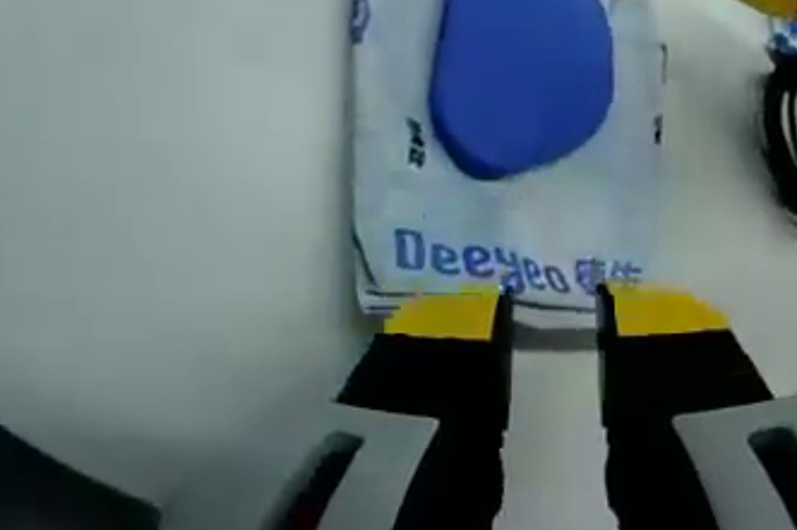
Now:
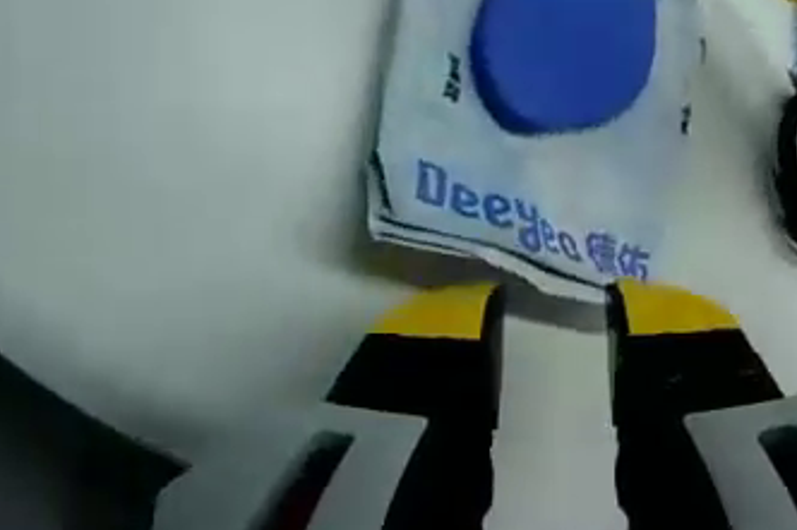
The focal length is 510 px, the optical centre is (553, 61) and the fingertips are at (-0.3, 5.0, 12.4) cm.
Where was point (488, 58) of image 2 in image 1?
[448, 115]
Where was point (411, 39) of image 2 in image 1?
[369, 115]
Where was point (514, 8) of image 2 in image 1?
[465, 60]
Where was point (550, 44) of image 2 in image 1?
[507, 87]
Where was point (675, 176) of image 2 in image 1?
[656, 185]
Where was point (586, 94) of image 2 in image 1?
[552, 128]
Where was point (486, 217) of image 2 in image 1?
[466, 270]
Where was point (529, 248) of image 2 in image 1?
[513, 290]
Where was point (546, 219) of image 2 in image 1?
[529, 258]
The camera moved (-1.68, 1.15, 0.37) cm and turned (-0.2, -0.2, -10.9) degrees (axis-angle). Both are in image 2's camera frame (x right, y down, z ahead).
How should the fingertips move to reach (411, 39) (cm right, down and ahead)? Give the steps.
In image 1: (369, 115)
Lens distortion: too large to triangulate
Depth ≈ 14.9 cm
Right of the camera ≈ -4.3 cm
Down from the camera ≈ -0.7 cm
From the fingertips = (right, down, depth) - fingertips = (-4.3, -0.7, 14.9) - (-0.3, 5.0, 12.4) = (-4.0, -5.7, 2.5) cm
Between the fingers? no
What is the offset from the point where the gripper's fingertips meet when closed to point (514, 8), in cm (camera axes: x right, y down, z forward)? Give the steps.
In image 1: (465, 60)
Lens distortion: small
Without the rotation = (465, 60) rotated by (0.2, 0.2, 10.9) degrees = (469, 42)
Shift in x = 469 - 514 = -45 px
Pixels from centre = 469 - 553 = -84 px
Depth = (focal length * move right - pixels from centre * move ahead) / shift = (510 * (-1.68) - (-84) * 0.37) / (-45) = (-856.8 - (-31.08)) / (-45) = -825.72 / (-45) = 18.3 cm
Right of the camera = (x - centre x) * depth / focal length = (514 - 553) * 18.3 / 510 = -1.4 cm
Down from the camera = (y - centre y) * depth / focal length = (8 - 61) * 18.3 / 510 = -1.9 cm
From the fingertips = (right, down, depth) - fingertips = (-1.4, -1.9, 18.3) - (-0.3, 5.0, 12.4) = (-1.1, -6.9, 5.9) cm
Between the fingers? no
